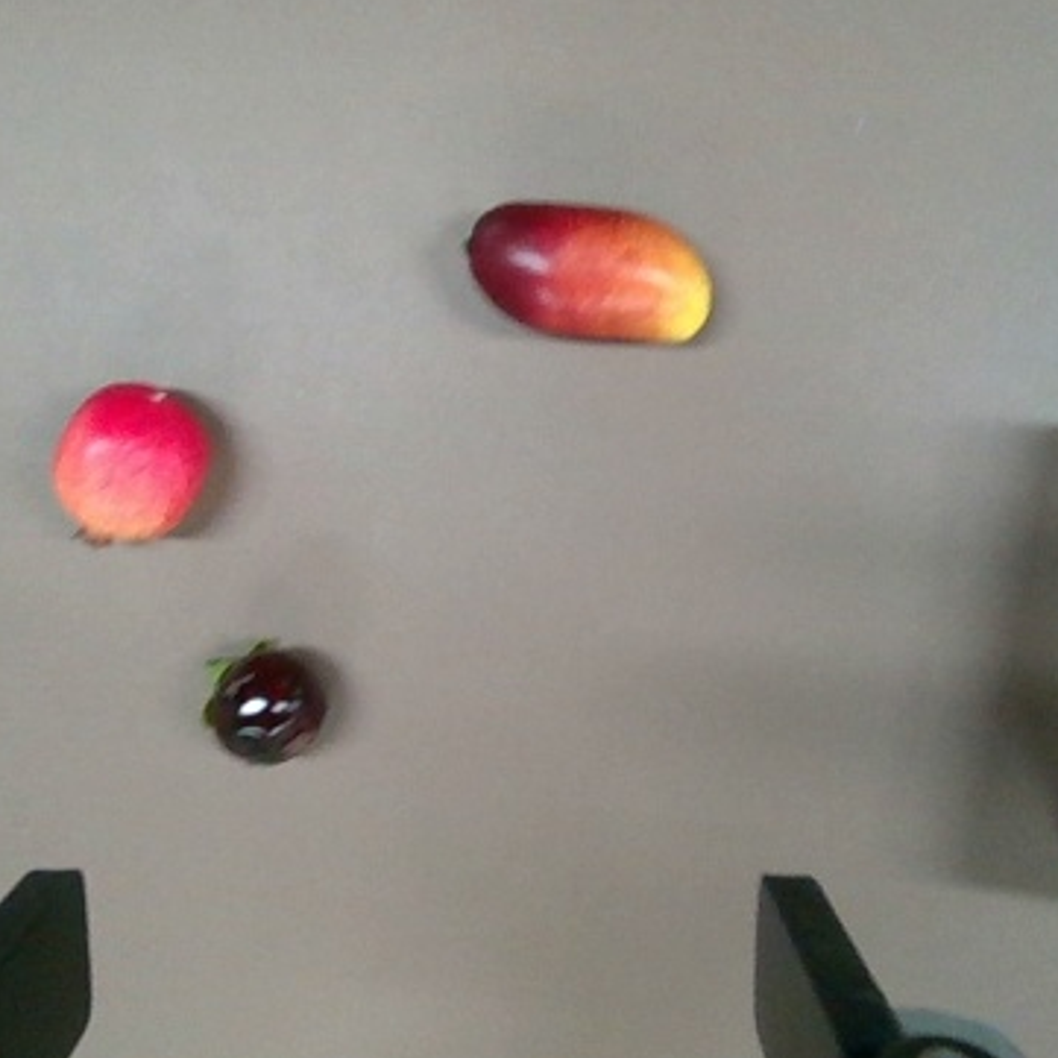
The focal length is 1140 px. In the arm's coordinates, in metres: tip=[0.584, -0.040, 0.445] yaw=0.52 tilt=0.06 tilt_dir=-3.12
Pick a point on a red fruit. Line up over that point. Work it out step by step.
Red fruit: at (136, 446)
Going straight down, the gripper lands at: (521, 571)
Error right in the image ≈ -0.184 m
Error up in the image ≈ 0.071 m
Image right, in the arm's axes = (cos(yaw), sin(yaw)) = (cos(0.52), sin(0.52)) = (0.868, 0.497)
Image up, in the arm's axes = (-sin(yaw), cos(yaw)) = (-0.497, 0.868)
Move = error right × image right + error up × image up = -0.184 × (0.868, 0.497) + 0.071 × (-0.497, 0.868) = (-0.195, -0.030) m
Goal = tip + move = (0.584, -0.040) + (-0.195, -0.030) = (0.389, -0.070) m
Distance to move = √((-0.195)² + (-0.030)²) = 0.197 m
Lined up before moving (within 0.02 m)? 0.197 ≥ 0.02, so no
